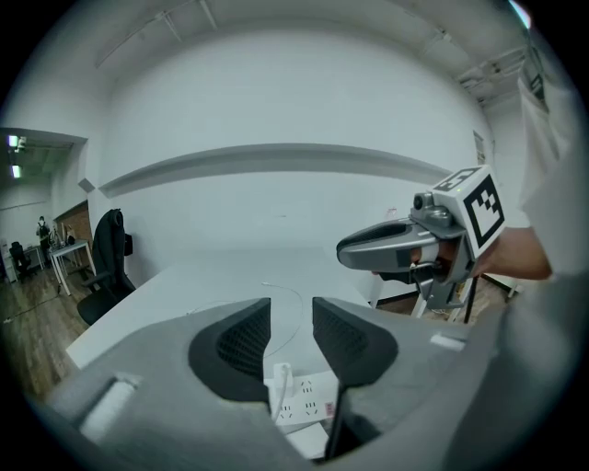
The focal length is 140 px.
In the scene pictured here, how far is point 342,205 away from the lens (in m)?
1.054

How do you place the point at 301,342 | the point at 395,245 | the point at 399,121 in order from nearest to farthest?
the point at 395,245 < the point at 301,342 < the point at 399,121

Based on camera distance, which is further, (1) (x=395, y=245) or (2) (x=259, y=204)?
(2) (x=259, y=204)

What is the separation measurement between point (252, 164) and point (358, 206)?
900 mm

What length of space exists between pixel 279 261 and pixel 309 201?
51.6 centimetres

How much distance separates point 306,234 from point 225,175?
0.801 metres

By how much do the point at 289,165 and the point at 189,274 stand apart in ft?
3.197

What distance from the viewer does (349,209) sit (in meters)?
1.060

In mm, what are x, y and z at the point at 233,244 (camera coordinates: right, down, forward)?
(-505, 90, 1105)

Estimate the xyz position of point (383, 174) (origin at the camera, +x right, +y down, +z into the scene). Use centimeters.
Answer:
(75.5, -50.0, 99.8)

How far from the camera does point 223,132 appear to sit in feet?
2.509

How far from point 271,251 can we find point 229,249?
1.134 ft

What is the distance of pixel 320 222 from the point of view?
3.542 feet

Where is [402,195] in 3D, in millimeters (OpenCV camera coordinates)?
(982, -344, 1038)

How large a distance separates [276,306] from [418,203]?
1.567 feet

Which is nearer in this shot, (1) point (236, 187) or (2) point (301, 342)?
(2) point (301, 342)

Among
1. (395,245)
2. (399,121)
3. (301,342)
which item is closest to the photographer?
(395,245)

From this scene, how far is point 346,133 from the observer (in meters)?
0.783

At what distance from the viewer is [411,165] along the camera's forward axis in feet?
3.156

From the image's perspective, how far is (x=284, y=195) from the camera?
1.031 m

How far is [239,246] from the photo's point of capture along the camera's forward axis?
111.1 cm

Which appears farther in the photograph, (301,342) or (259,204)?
(259,204)

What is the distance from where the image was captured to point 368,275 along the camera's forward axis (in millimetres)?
1191
